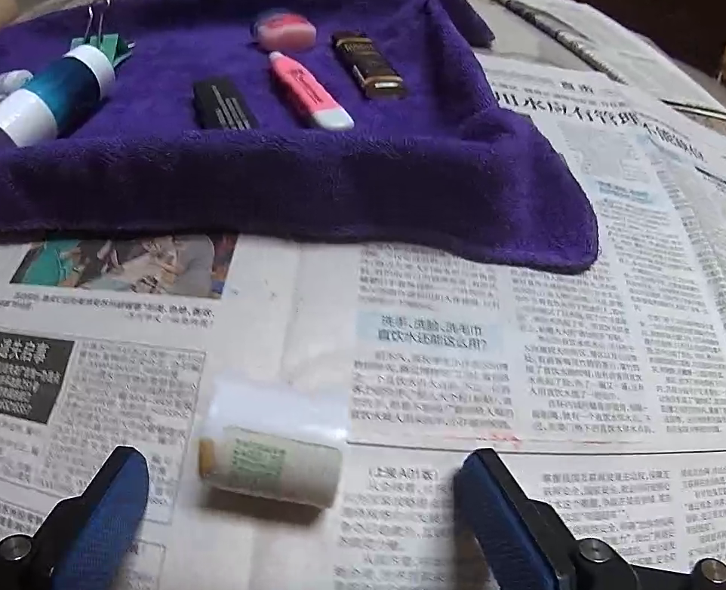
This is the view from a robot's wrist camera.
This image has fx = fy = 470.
How far away does pixel (106,282) sit from the point where this was shot (centimetres)? Tell me briefly.
Answer:
Seen from the camera, pixel (106,282) lies at a depth of 14.4 cm.
What's the depth to pixel (109,200) (centimetres)? Tell me briefly.
Answer:
Looking through the camera, pixel (109,200) is about 14.5 cm away.
Given pixel (459,15) and pixel (133,241), return the one farther from the camera. Tell me briefly.
Answer:
Checking pixel (459,15) against pixel (133,241), the farther from the camera turns out to be pixel (459,15).
how far is it pixel (109,200) to pixel (449,34)
[centimetres] Tell me briefly.
Answer:
As the crow flies, pixel (109,200) to pixel (449,34) is 19.1 cm.
What distance separates pixel (432,421) from pixel (13,378) (centimetres)? Tell me briefly.
Answer:
The real-world distance between pixel (432,421) and pixel (13,378) is approximately 13.4 cm.
